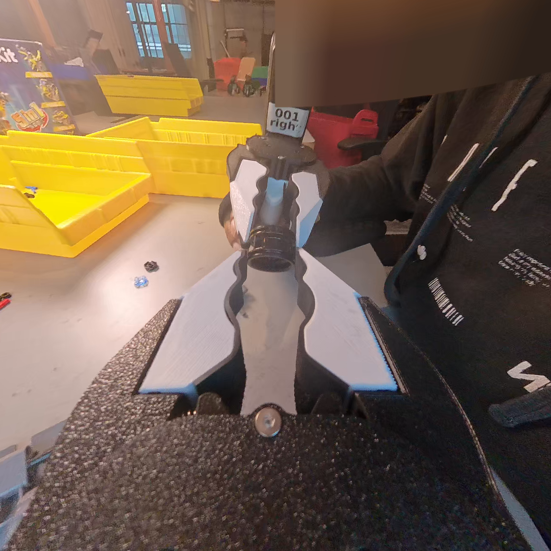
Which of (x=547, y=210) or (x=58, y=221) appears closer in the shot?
(x=547, y=210)

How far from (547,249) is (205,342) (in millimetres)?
195

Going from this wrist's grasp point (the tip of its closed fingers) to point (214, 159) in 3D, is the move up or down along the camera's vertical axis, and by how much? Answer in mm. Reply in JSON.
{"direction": "up", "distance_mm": 193}

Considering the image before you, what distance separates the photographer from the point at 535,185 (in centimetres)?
14.9

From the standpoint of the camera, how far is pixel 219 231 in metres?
0.383

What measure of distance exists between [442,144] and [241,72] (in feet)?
10.457

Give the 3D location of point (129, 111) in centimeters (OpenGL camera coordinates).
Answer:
(-50.9, 57.3, -80.7)

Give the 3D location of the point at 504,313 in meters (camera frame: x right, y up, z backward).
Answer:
(0.148, -0.024, -0.149)

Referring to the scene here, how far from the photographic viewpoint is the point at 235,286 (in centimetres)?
10.1

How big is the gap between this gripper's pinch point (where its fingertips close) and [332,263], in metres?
0.193

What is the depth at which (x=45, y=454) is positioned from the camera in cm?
15.0

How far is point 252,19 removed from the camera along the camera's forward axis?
3.863m

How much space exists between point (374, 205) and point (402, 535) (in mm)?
406

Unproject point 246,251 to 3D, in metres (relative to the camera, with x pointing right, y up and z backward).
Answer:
(-0.017, 0.014, -0.135)

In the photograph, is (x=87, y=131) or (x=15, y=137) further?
(x=87, y=131)

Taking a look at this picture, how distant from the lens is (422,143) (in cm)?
30.3

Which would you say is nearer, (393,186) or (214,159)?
(393,186)

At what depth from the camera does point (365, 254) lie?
34.7 cm

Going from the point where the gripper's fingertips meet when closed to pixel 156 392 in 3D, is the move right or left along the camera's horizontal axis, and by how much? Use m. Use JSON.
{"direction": "left", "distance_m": 0.032}

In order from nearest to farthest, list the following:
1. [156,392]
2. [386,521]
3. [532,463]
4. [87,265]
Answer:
1. [386,521]
2. [156,392]
3. [532,463]
4. [87,265]

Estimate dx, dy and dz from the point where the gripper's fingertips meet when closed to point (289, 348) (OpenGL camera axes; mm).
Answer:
(13, -86, -73)

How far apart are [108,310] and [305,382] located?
0.853ft

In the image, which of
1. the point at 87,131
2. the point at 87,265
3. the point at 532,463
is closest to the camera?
the point at 532,463

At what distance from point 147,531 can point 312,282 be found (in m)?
0.086

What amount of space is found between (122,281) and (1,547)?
216 mm

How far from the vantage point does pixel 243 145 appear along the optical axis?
0.751 feet

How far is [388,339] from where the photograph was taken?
7.7 centimetres
